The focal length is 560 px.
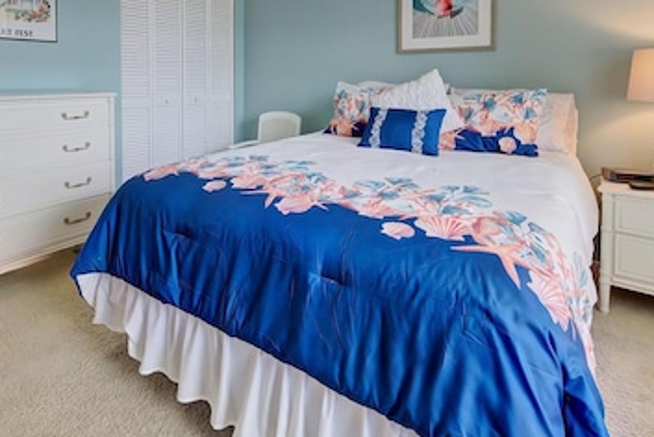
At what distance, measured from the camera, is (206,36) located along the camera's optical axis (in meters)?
4.65

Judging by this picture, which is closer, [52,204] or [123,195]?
[123,195]

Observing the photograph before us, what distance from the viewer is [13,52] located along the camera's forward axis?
3.32m

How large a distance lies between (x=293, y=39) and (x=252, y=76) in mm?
539

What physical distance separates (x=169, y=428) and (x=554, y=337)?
4.22ft

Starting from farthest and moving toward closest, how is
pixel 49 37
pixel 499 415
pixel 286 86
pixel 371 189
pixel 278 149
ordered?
1. pixel 286 86
2. pixel 49 37
3. pixel 278 149
4. pixel 371 189
5. pixel 499 415

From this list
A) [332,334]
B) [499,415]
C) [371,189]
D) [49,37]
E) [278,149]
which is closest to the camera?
[499,415]

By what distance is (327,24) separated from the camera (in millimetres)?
4498

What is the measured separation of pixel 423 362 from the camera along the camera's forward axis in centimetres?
123

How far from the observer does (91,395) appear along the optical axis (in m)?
2.01

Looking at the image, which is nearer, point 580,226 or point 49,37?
point 580,226

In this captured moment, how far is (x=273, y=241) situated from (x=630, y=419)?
1398 mm

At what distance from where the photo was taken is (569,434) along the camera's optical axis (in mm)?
1116

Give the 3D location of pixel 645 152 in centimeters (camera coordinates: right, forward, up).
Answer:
(175, 326, 35)

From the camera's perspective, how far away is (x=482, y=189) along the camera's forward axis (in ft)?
6.67

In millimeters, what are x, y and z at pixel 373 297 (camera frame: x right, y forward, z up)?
(107, 1338, -189)

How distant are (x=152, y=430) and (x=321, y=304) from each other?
842 millimetres

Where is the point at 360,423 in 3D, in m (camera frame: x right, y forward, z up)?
(0.08, 1.38, -0.51)

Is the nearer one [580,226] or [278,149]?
[580,226]

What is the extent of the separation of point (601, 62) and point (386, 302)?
2.69 m

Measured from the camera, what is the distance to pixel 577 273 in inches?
64.5

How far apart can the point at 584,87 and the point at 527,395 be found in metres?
2.78

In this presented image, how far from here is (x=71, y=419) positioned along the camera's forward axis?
1851 mm
